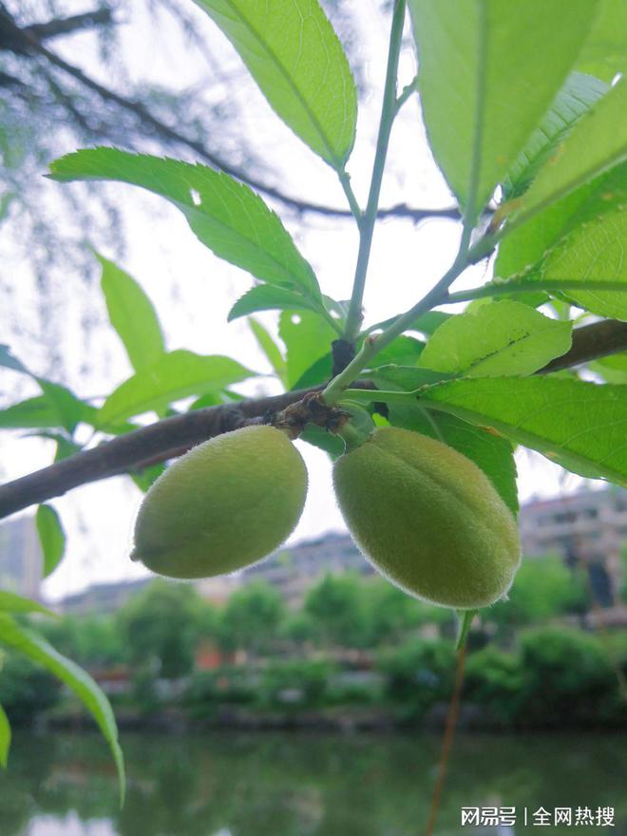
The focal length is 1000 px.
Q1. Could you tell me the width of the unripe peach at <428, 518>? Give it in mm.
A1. 28 mm

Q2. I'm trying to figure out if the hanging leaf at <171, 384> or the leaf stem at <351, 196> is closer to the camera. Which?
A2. The leaf stem

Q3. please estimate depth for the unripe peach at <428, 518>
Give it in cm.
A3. 19.2 cm

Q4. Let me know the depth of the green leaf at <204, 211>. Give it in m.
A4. 0.206 m

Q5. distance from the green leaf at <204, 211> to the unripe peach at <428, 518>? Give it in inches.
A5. 3.0 in

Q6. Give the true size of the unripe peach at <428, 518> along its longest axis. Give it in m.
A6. 0.040 m

